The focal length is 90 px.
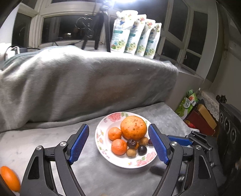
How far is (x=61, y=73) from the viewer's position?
17.2 cm

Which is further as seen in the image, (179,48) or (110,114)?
(179,48)

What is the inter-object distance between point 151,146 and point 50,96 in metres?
0.30

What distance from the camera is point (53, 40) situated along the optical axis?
0.64m

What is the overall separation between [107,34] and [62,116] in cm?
28.9

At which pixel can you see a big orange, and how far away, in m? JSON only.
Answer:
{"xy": [133, 127], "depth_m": 0.222}

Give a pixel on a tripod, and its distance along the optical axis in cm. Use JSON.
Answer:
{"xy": [98, 27], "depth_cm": 22.4}

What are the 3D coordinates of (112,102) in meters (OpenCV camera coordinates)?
(-0.021, 0.007, 0.301)

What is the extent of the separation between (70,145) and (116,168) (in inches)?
6.52

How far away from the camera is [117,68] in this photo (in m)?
0.23

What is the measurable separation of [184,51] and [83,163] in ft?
7.11

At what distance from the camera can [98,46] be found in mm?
328

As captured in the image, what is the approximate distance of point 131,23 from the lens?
29.5 cm

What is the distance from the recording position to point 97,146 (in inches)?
7.47

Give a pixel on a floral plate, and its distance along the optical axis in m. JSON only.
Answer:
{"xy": [104, 148], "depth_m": 0.197}

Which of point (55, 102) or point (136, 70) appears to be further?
point (136, 70)

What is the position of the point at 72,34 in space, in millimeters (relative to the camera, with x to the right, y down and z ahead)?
(-537, -769, 774)

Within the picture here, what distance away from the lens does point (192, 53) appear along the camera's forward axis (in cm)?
124.1

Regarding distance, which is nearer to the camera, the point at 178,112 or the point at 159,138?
the point at 159,138

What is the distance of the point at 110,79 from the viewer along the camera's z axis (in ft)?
0.78
